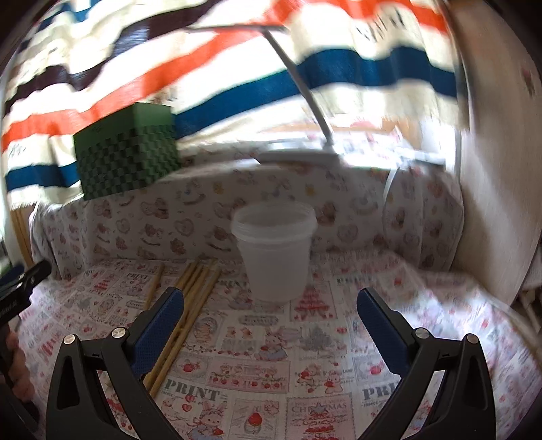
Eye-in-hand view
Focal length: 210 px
The width across the translucent plastic cup at pixel (273, 233) works out to 76 mm.
Comparing the green checkered box at pixel (128, 149) with the translucent plastic cup at pixel (273, 233), the object at greater depth is the green checkered box.
From where the picture was taken, the bear-print cloth at pixel (300, 367) is about 155 mm away.
Measured point to point, the bear-print cloth at pixel (300, 367) and the translucent plastic cup at pixel (273, 233) are 129 mm apart.
The real-world length of the translucent plastic cup at pixel (273, 233) comes to approximately 131 mm.
